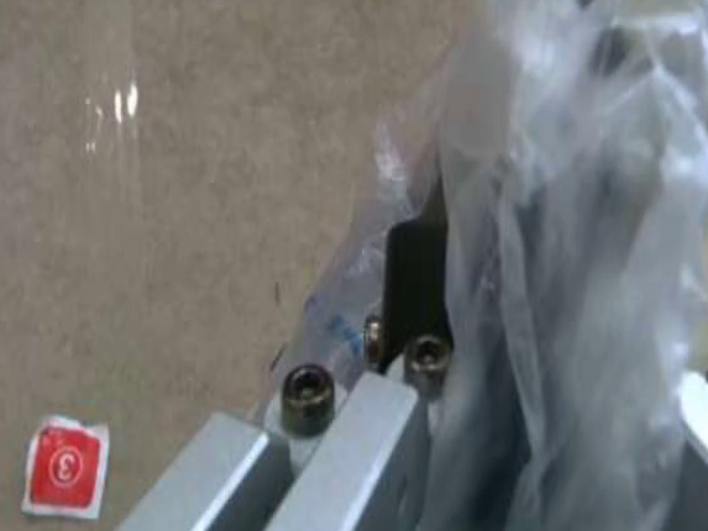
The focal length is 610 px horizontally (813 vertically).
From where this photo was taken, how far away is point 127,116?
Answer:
54.8 centimetres
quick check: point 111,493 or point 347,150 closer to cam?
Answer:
Point 111,493
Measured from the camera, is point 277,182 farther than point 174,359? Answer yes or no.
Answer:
Yes
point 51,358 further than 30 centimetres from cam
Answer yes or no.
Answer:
Yes
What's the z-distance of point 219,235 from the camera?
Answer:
52.9 centimetres
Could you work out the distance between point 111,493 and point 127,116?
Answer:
24.0 centimetres
